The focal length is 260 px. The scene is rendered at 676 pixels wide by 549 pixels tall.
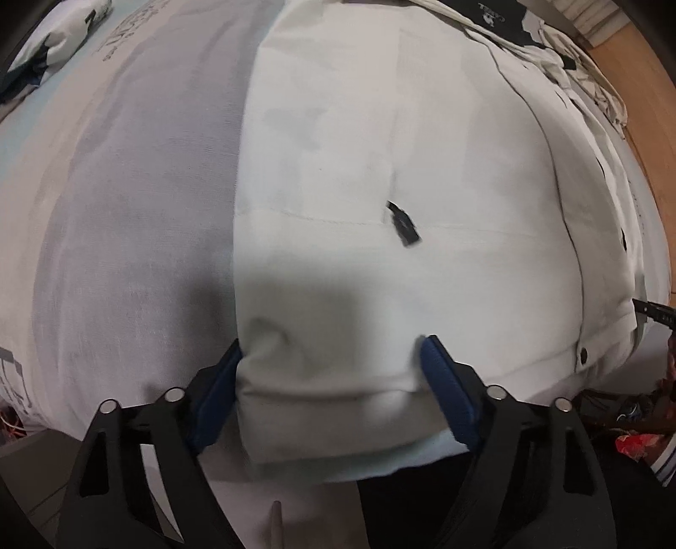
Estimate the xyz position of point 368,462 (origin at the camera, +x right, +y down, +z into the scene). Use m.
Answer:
(0.016, 0.091, 0.104)

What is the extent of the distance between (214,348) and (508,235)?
18.1 centimetres

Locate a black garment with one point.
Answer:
(494,17)

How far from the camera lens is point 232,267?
11.5 centimetres

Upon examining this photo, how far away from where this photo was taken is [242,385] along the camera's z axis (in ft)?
0.304

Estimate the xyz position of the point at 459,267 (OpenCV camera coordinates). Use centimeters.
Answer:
(6.6, -0.5, 12.9)

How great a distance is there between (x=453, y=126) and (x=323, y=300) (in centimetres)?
14.7

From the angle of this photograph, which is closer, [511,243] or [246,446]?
[246,446]

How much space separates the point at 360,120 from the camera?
0.422ft

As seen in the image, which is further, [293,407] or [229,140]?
[229,140]

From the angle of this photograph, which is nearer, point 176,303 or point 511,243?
point 176,303

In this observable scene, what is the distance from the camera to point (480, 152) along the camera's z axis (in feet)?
0.476

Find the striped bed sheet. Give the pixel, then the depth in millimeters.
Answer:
(126, 190), 107 millimeters

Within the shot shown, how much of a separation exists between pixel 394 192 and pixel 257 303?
3.40 inches

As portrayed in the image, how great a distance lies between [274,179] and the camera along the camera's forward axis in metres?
0.113

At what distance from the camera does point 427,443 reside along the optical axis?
0.110m

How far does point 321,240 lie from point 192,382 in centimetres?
8.0

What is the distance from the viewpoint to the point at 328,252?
0.116 meters

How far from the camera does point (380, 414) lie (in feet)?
0.348

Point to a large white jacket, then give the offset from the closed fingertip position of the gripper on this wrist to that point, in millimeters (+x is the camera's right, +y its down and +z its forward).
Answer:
(401, 148), offset (38, -109, 2)
